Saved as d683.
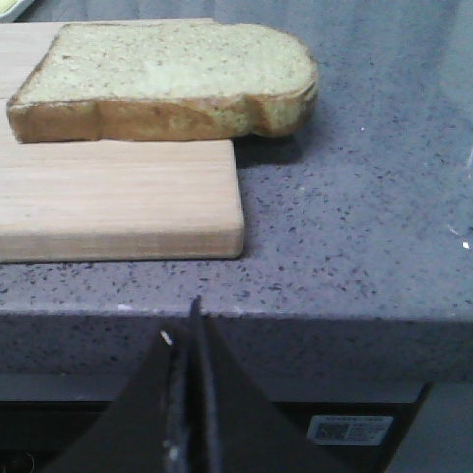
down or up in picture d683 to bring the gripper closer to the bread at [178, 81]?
Up
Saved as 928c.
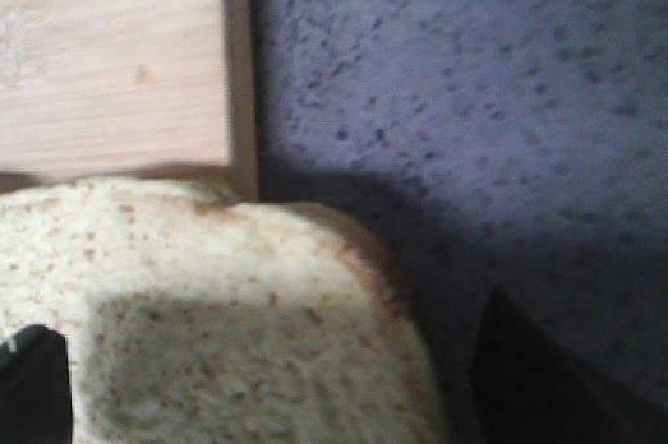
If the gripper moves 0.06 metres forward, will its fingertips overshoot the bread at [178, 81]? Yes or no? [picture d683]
No
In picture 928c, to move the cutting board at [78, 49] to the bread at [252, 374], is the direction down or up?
Down
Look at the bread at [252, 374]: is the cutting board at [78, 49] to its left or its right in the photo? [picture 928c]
Left
